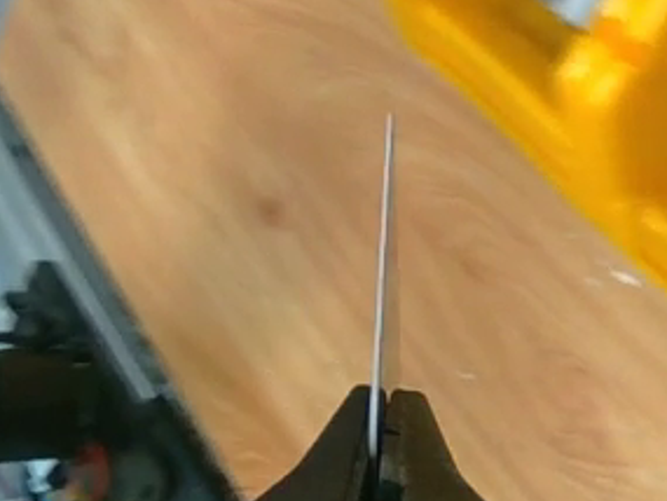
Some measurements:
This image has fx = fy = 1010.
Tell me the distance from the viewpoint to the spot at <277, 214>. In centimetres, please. 47
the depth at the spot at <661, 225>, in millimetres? 268
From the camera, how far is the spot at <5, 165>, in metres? 0.71
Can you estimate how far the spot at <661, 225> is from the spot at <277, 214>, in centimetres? 24
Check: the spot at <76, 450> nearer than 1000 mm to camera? yep
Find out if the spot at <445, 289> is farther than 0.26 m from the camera yep
